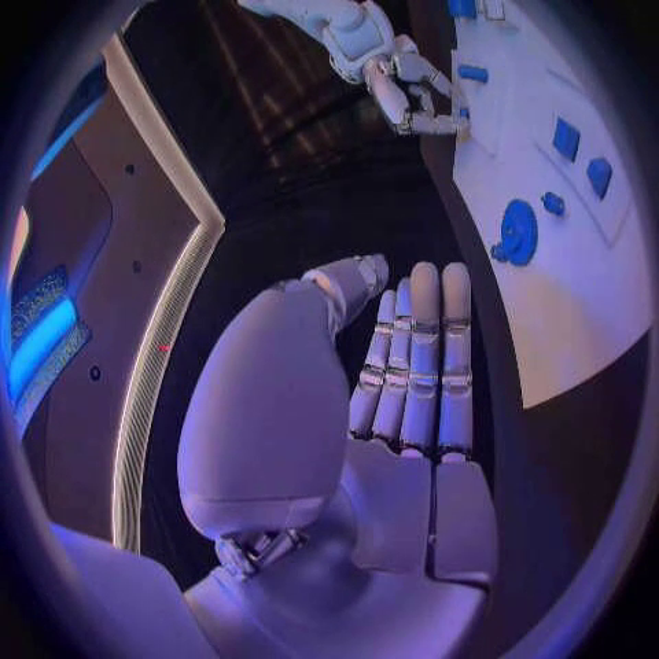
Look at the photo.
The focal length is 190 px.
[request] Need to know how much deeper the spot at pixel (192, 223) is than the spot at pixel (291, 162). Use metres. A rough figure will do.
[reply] 0.3 m
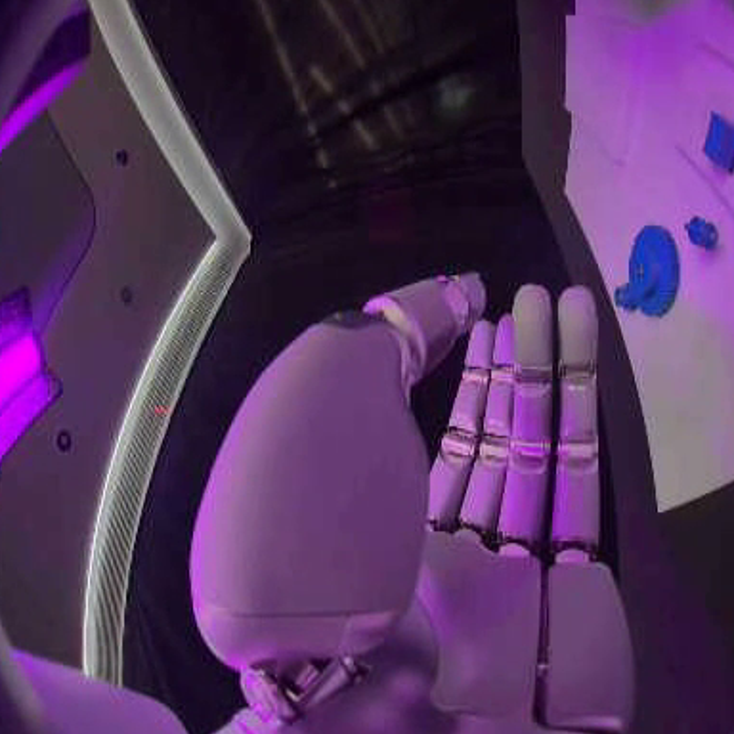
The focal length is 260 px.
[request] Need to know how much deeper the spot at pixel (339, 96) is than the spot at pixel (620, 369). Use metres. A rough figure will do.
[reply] 0.8 m
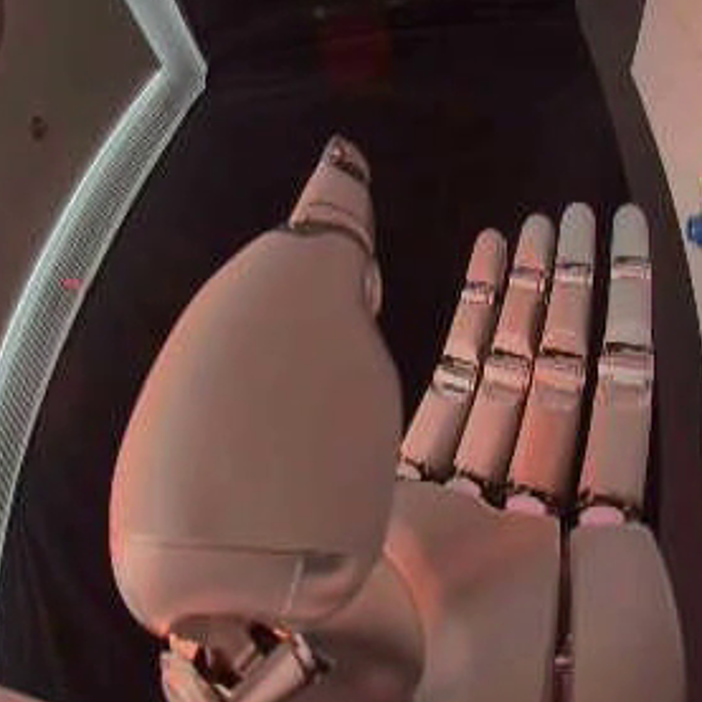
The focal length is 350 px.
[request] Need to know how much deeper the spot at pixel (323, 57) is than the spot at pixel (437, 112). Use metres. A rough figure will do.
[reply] 0.3 m
